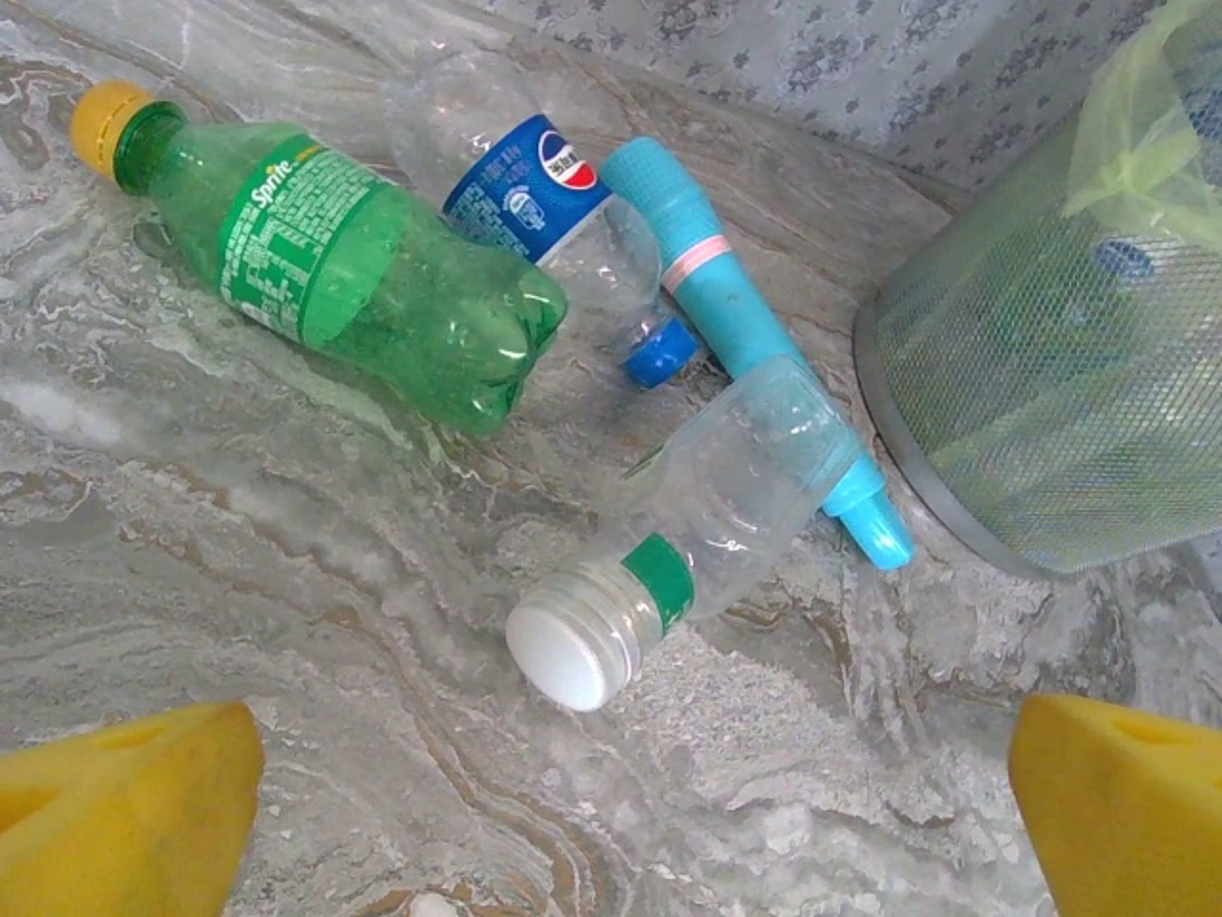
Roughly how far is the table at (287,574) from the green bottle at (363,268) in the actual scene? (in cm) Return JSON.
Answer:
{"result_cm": 9}
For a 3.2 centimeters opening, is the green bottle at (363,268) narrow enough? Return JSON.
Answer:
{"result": false}
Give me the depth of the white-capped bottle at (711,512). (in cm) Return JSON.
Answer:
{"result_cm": 25}
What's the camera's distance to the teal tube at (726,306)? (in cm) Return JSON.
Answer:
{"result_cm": 35}
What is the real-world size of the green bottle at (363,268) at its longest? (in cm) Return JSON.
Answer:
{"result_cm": 16}
